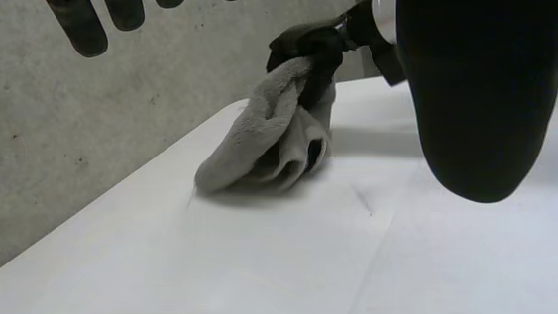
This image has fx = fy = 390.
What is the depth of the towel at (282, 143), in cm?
51.9
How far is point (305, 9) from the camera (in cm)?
133.9
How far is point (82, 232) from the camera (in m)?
0.600
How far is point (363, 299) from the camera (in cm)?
29.9
